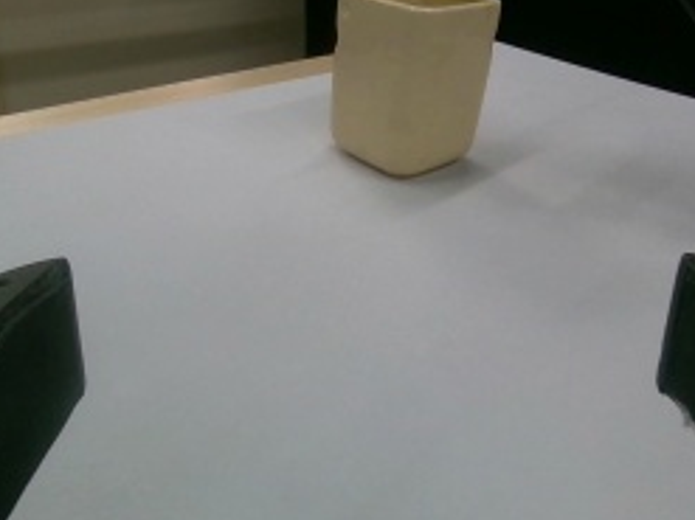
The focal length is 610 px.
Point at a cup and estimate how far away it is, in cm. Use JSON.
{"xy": [415, 23], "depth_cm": 35.0}
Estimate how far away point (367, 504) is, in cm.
20.1
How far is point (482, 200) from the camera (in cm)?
38.7
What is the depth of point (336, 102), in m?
0.42
